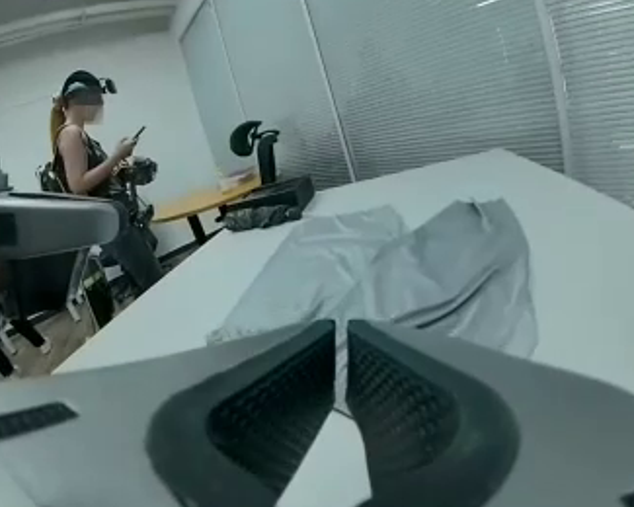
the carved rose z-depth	no carved rose in view
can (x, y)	can not visible
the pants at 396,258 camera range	474 mm
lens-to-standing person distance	1196 mm
